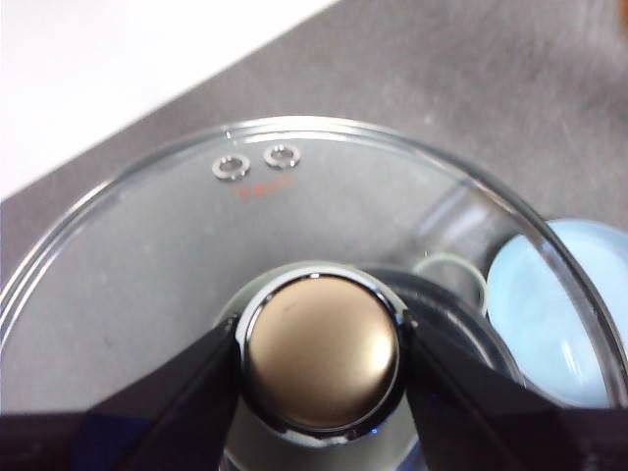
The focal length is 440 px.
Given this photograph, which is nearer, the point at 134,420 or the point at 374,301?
the point at 134,420

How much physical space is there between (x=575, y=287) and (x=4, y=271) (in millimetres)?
670

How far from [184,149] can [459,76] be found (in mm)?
575

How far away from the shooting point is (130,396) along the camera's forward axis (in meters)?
0.08

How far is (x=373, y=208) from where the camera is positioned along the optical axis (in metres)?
0.54

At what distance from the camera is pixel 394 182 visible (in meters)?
0.53

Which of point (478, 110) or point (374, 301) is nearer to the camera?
point (374, 301)

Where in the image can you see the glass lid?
(178, 246)

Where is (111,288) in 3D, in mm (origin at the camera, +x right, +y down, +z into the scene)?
(-255, 64, 544)

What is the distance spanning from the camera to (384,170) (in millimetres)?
536

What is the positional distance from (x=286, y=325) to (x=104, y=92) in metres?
0.62

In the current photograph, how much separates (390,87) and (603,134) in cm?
29.1

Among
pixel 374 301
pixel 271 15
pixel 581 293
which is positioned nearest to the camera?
pixel 374 301

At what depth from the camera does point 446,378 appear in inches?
3.56

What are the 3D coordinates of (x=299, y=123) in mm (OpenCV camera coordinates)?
(-9, -47, 184)

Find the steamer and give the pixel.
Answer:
[446, 280]

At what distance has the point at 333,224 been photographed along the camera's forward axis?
53.6 cm

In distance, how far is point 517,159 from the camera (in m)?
0.58

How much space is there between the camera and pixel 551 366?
469 millimetres
